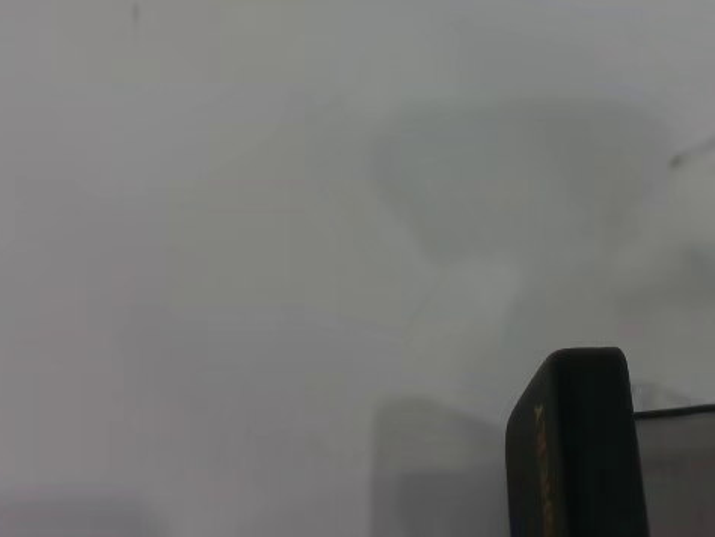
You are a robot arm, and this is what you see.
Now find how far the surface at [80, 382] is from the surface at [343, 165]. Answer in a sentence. It's about 0.128 metres.
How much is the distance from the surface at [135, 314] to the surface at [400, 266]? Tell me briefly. roughly 0.101 metres
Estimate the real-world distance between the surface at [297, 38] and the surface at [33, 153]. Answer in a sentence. I get 0.115 metres.
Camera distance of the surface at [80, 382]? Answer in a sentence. The surface at [80, 382] sits about 0.341 metres away.
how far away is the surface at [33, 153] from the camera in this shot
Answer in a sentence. Its depth is about 0.365 metres.
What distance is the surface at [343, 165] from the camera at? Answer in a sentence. I'd say 0.366 metres.
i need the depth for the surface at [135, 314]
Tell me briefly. 0.348 metres or so.
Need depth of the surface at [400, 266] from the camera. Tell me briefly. 0.350 metres from the camera.
